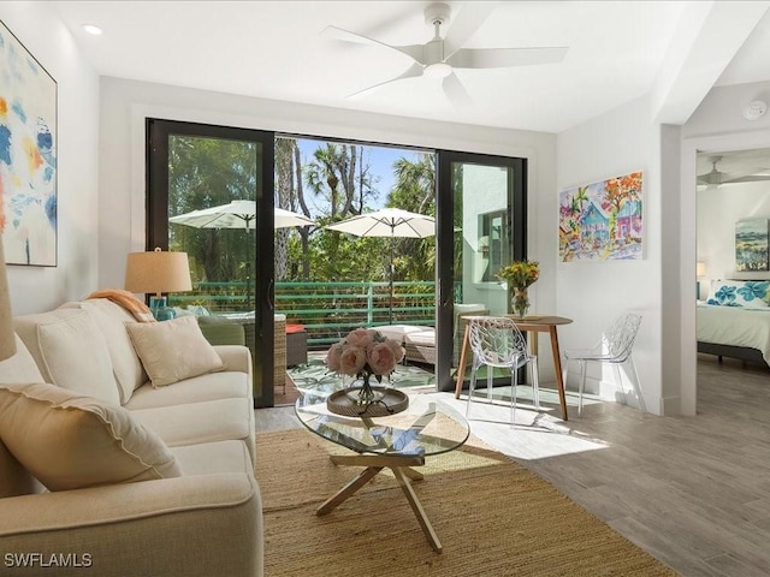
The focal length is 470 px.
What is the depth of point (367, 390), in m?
2.168
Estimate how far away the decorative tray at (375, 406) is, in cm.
214.1
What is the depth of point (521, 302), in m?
4.043
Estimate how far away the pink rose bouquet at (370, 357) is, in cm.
209.2
